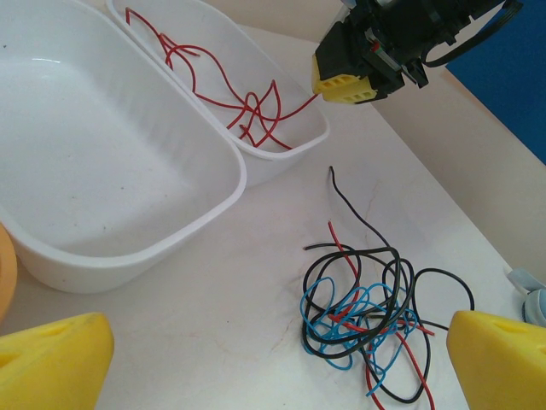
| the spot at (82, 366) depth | 8 centimetres |
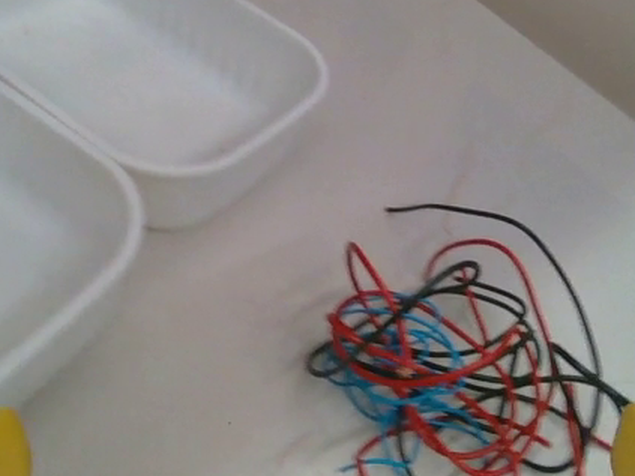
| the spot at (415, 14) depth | 56 centimetres |
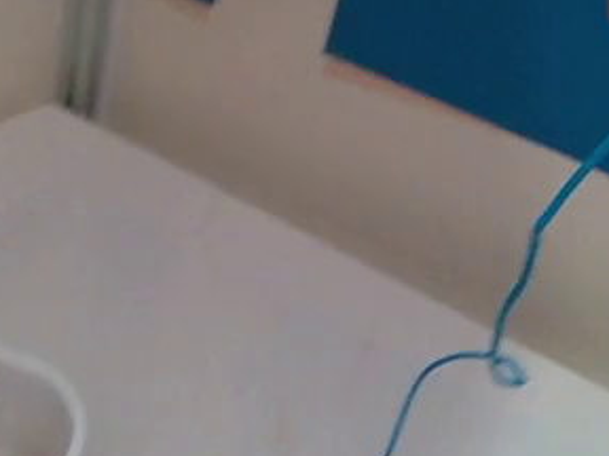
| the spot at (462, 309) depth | 73 centimetres |
